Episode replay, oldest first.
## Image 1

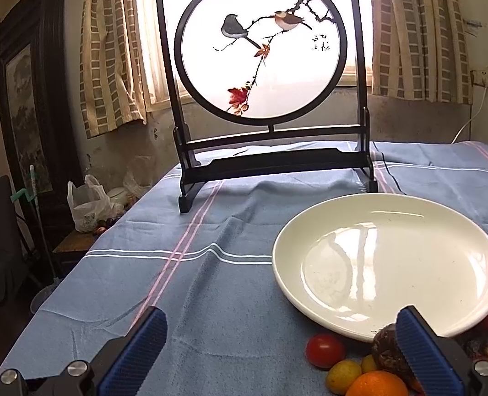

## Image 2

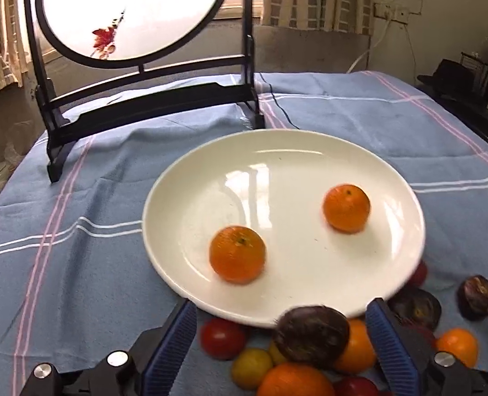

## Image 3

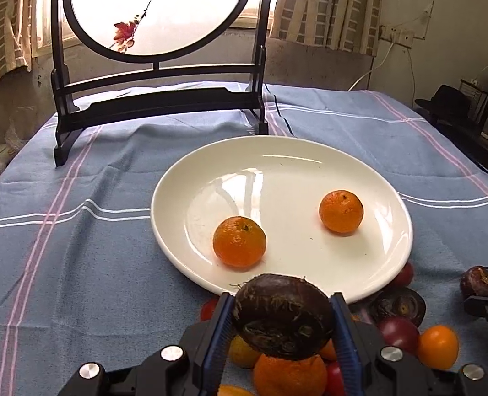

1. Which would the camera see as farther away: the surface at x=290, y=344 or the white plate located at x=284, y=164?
The white plate located at x=284, y=164
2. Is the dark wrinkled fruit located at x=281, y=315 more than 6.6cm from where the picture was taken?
Yep
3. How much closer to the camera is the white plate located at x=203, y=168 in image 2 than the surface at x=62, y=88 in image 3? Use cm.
6.1cm
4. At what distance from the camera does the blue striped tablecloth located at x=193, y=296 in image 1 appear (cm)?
27.8cm
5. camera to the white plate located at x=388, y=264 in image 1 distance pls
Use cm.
27.5cm
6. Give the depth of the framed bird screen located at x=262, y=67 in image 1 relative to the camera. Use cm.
45.7cm
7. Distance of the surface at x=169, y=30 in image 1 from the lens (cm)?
44.2cm
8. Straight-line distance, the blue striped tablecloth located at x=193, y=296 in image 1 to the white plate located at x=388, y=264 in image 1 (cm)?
21.5cm
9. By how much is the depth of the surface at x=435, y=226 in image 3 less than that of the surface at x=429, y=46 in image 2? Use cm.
74.4cm
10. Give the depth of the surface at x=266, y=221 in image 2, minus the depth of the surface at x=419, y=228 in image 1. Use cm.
-5.4cm
